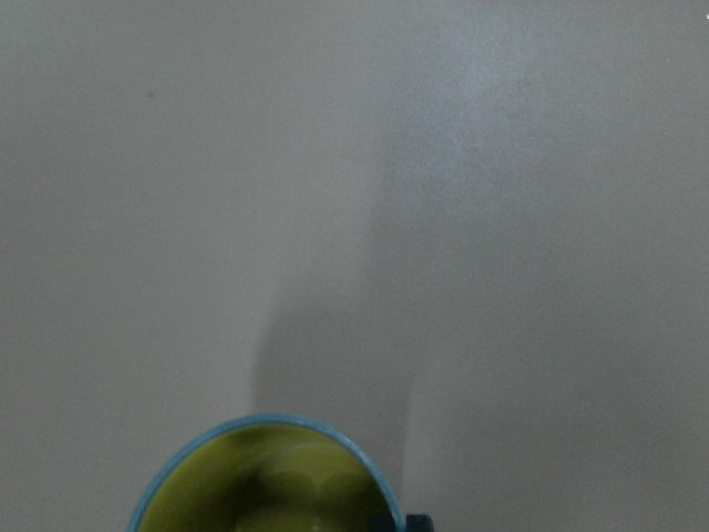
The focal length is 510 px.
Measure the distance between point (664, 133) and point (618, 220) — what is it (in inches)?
2.33

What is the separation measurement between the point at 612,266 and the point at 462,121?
0.118m

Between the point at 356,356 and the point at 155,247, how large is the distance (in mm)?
138

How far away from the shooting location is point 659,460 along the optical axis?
25.1 cm

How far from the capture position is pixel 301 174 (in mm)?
308

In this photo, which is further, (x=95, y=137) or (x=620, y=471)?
(x=95, y=137)

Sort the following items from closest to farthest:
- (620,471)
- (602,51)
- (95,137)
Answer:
(620,471) < (602,51) < (95,137)

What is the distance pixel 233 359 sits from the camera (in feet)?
0.938

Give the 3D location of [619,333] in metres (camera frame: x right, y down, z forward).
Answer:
(0.138, 0.036, 0.267)

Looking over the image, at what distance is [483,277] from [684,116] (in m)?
0.148

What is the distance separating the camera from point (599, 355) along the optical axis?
0.871 feet

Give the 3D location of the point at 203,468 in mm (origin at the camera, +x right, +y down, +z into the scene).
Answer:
(-63, 85, 213)

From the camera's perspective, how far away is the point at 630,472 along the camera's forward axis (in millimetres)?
251

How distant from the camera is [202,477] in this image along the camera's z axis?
0.700 feet

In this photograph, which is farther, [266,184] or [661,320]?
[266,184]

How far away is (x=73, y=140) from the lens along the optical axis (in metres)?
0.332

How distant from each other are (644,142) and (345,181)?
17.1 cm

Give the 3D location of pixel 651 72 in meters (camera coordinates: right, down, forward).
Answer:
(0.173, -0.112, 0.299)

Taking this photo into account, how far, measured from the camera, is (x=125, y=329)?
29.7 cm

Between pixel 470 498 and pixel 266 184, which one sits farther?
pixel 266 184

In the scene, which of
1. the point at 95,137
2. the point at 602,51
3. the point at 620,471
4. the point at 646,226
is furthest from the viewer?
the point at 95,137

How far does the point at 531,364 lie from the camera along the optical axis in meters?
0.268

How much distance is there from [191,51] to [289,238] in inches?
5.86
